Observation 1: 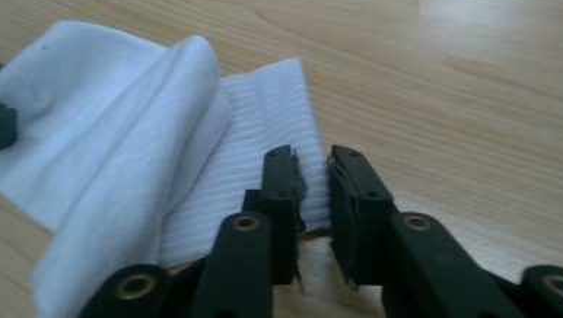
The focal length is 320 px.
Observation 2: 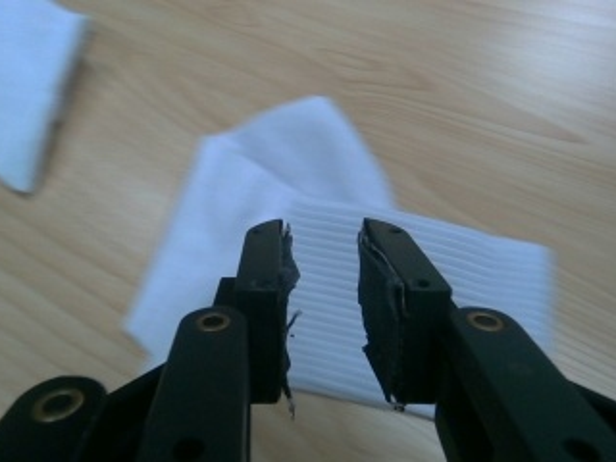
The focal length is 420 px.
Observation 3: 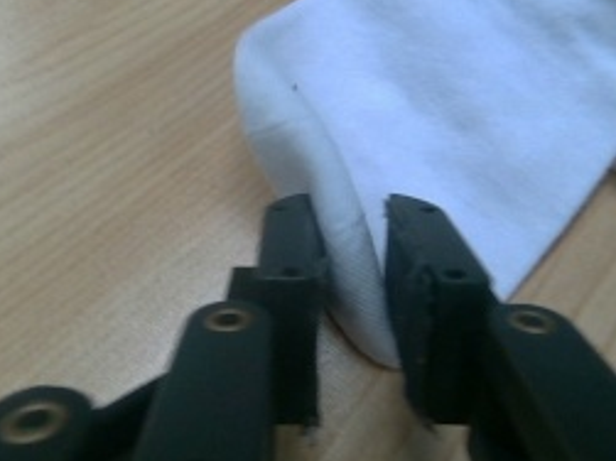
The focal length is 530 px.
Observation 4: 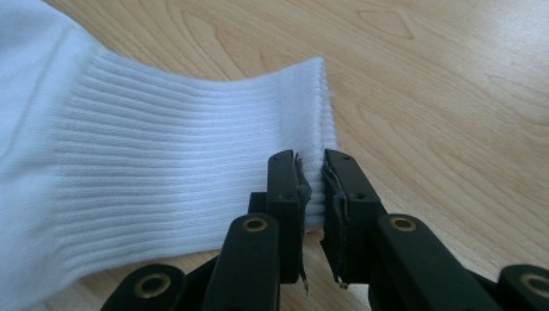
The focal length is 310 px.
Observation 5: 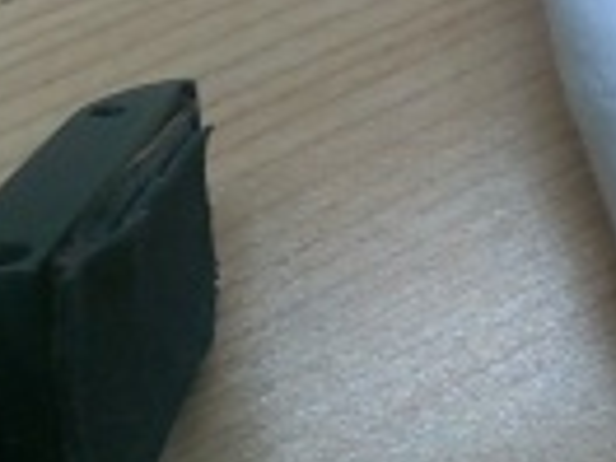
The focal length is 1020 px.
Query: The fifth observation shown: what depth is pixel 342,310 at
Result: 10.5 centimeters
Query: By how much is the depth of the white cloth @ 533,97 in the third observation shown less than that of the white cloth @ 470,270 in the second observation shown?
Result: 5.2 centimeters
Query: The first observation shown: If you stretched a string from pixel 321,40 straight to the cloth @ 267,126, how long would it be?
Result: 5.5 centimeters
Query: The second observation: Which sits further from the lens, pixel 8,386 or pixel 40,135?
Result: pixel 40,135
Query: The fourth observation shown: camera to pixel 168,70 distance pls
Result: 14.2 centimeters
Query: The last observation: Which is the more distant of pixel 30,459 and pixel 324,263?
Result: pixel 324,263
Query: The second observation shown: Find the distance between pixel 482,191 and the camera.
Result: 18.5 centimeters
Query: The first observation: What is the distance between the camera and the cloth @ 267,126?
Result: 12.0 centimeters
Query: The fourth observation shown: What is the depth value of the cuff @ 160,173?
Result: 11.2 centimeters
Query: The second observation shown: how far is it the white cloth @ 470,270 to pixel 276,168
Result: 9.3 centimeters
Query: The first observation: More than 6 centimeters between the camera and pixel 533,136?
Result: yes
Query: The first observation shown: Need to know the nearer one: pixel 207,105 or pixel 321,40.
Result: pixel 207,105
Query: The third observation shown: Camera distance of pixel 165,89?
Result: 13.6 centimeters
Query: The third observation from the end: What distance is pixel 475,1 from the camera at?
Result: 12.9 centimeters
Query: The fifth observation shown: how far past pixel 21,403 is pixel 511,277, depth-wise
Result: 3.4 centimeters
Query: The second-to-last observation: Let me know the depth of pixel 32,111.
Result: 12.6 centimeters
